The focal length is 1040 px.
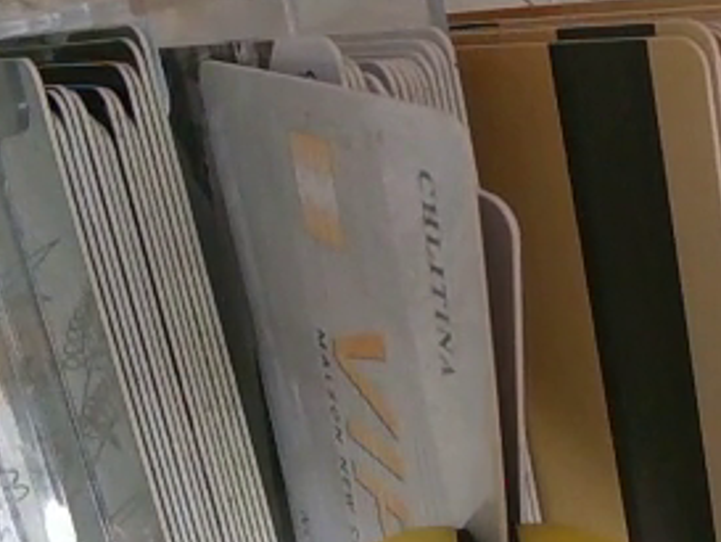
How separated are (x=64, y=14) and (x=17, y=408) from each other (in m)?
0.062

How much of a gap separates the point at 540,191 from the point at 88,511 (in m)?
0.077

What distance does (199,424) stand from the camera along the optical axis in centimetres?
11.8

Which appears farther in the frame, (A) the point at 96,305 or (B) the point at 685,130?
(A) the point at 96,305

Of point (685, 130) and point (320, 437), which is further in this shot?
point (320, 437)

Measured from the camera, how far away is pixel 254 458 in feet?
0.400

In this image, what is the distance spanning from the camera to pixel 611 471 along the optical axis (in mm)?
109

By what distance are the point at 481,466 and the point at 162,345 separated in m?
0.044

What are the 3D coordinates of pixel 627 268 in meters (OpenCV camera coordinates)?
(0.026, 0.000, 0.098)

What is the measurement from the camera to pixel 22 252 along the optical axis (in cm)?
12.9

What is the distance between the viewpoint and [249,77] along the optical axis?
4.06 inches

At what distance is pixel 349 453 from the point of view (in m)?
0.107

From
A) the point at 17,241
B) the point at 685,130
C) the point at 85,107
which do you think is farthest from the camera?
the point at 17,241

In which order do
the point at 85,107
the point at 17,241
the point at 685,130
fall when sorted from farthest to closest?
the point at 17,241 → the point at 85,107 → the point at 685,130

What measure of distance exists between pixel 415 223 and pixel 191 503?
0.051 m

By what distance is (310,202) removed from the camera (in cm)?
9.9

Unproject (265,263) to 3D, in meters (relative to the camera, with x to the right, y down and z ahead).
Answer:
(-0.010, -0.001, 0.111)

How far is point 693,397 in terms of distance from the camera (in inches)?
3.80

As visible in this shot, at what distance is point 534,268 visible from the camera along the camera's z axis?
0.107 metres

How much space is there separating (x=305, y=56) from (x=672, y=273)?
0.135 ft

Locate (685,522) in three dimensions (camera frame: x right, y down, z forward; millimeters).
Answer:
(32, 25, 102)

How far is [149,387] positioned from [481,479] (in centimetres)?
4.4

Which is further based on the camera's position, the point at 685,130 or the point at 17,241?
the point at 17,241
